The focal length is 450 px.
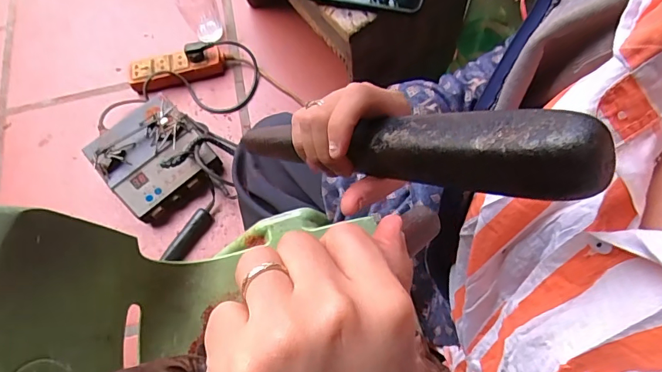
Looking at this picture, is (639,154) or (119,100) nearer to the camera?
(639,154)

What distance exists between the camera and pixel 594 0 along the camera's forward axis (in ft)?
0.805

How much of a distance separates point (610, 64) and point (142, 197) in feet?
2.375

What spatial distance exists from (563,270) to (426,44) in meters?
0.523

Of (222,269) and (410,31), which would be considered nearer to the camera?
(222,269)

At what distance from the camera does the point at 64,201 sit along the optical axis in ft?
2.777

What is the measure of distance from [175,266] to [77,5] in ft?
2.483

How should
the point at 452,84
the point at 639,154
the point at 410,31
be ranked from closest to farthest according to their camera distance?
1. the point at 639,154
2. the point at 452,84
3. the point at 410,31

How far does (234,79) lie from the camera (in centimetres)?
91.7

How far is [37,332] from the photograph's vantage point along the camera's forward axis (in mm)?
332

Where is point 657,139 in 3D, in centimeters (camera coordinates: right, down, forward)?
(14.7, -2.1, 20.1)

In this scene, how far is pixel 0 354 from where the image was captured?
0.300 meters

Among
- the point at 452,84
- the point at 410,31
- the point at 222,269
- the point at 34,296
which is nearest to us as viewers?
the point at 34,296

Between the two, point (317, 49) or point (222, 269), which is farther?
point (317, 49)

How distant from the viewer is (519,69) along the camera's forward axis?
281 millimetres

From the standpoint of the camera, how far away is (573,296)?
247 mm

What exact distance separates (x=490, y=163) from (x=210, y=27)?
0.847m

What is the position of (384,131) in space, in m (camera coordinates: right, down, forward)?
(0.032, -0.032, 0.264)

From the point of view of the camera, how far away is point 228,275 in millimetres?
523

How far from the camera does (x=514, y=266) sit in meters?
0.296

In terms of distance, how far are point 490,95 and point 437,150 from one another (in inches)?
4.13

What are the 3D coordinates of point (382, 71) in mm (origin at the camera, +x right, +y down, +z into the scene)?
(80, -178, 697)

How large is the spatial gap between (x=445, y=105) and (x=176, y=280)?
0.346 m
